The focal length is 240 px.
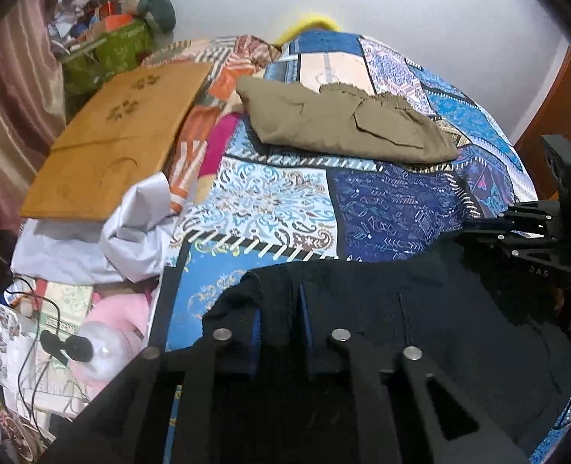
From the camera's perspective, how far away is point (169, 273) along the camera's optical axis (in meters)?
0.142

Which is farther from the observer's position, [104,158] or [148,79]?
[148,79]

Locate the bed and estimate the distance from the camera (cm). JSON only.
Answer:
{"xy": [273, 198], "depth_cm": 21.5}

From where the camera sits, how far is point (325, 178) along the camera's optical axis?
25.8cm

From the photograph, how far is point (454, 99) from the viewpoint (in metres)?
0.463

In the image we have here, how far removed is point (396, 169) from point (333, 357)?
0.289 m

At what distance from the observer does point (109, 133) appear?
0.322 meters

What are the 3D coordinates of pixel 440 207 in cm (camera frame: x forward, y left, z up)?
(25.6, -20.1, 3.2)

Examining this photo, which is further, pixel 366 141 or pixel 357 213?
pixel 366 141

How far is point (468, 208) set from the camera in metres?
0.226

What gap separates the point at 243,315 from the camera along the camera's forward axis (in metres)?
0.091

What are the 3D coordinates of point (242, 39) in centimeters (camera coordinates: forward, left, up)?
(64.0, 15.5, 71.3)

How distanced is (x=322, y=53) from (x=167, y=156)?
46.2cm

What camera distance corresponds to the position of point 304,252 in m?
0.169

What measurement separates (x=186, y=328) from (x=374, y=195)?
219 mm

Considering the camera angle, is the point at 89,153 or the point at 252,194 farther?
the point at 89,153

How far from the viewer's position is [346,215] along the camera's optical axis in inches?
8.19

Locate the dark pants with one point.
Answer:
(433,309)

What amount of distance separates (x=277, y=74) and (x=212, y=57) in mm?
342
